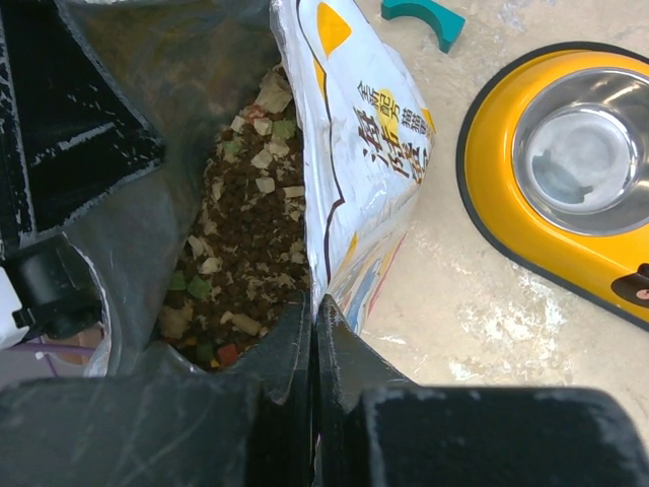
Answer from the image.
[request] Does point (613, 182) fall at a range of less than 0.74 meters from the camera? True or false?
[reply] True.
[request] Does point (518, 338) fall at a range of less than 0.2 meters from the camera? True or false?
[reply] False.
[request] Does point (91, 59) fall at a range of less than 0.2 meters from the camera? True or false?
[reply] True.
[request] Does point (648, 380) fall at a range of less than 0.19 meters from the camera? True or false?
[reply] False.
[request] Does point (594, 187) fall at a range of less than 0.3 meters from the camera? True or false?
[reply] False.
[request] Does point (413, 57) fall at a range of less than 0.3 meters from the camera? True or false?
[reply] False.
